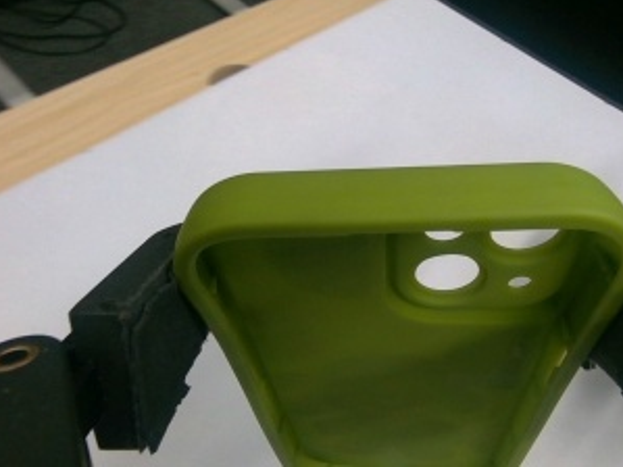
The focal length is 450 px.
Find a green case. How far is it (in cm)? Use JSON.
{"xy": [401, 372], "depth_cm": 10.2}
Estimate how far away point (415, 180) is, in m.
0.071
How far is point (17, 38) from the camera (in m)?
1.340
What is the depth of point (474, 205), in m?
0.066
